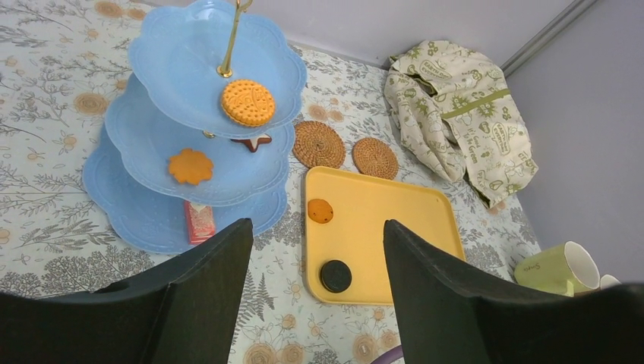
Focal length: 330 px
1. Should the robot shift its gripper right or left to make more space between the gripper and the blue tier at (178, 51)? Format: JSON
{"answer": "right"}
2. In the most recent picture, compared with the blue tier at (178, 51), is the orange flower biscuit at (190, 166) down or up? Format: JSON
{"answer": "down"}
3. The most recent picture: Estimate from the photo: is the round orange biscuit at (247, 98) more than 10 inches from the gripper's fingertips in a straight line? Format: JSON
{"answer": false}
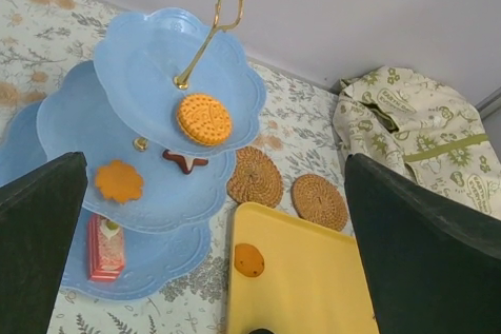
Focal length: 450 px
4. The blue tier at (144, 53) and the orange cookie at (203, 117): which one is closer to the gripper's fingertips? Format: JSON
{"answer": "orange cookie"}
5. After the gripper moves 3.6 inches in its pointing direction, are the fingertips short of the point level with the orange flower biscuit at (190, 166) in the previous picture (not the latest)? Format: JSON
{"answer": true}
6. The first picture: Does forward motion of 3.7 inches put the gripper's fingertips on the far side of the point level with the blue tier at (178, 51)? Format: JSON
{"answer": false}
